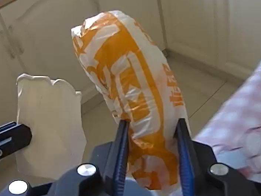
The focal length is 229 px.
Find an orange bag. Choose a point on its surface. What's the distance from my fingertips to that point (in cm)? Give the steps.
Where the fingertips would meet: at (152, 132), depth ≈ 12.9 cm
Orange bag: at (133, 88), depth ≈ 11.5 cm
Ahead = object depth - fingertip depth = 11.5 - 12.9 = -1.4 cm
Right of the fingertips ≈ -1.0 cm
Down from the fingertips ≈ -2.7 cm
Total distance = √(ahead² + right² + down²) = √((-1.4)² + (-1.0)² + (-2.7)²) = 3.2 cm
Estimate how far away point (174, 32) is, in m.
1.42
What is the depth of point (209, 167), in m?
0.08
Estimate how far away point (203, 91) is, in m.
1.28
